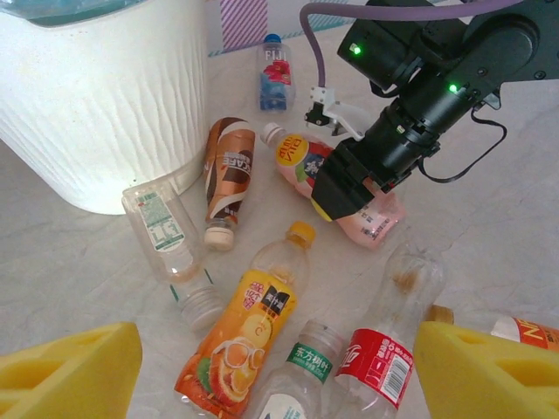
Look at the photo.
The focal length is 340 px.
* **depth reading for the brown bottle at [225, 170]:** 0.40m
* **pixel [249, 179] z distance from camera:** 0.42m
* **pixel [133, 403] depth from viewpoint:** 0.32m
* **line length the orange bottle at [249, 341] to the tall white bin at [106, 105]:** 0.23m
* **the tall white bin at [106, 105] depth from viewpoint:** 0.26m
* **range offset the pink bottle at [377, 221] behind the orange bottle at [249, 341]:** 0.07m
* **pixel [446, 35] depth from viewpoint:** 0.25m
